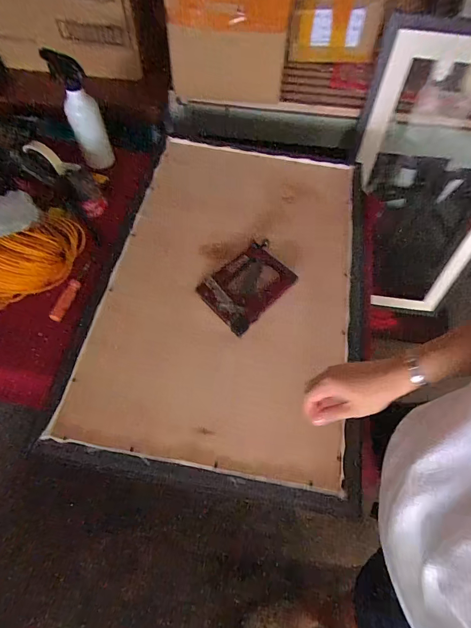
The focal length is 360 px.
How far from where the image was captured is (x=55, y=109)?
1.04 metres

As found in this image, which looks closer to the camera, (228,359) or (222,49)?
(228,359)

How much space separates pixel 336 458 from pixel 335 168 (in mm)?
658

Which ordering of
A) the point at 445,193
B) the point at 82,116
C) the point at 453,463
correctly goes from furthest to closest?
the point at 445,193 > the point at 82,116 > the point at 453,463

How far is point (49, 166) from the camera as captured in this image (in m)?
0.75

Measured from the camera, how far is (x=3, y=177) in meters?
0.77

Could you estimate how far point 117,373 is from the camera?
63.5 centimetres

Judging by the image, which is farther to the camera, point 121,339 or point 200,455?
point 121,339

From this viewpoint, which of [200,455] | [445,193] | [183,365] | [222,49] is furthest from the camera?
[445,193]

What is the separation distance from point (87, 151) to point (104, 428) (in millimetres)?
652

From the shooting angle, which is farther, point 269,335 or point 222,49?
point 222,49

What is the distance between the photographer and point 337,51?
41.93 inches

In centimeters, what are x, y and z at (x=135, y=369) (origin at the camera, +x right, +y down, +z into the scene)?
(-17.5, 9.8, 63.9)

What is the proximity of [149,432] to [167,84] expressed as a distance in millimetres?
936

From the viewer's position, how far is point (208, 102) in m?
1.01

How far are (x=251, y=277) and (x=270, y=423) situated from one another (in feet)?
0.86

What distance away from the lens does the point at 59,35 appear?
0.93 metres

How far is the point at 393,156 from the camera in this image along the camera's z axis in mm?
1117

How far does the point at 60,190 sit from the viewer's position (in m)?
0.77

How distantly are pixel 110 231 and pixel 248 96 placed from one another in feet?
2.18

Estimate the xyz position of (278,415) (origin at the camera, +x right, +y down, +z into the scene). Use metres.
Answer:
(0.072, 0.170, 0.607)

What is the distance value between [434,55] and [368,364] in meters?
0.85

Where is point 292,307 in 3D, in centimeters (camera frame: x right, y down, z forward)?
(10.8, -1.2, 68.3)
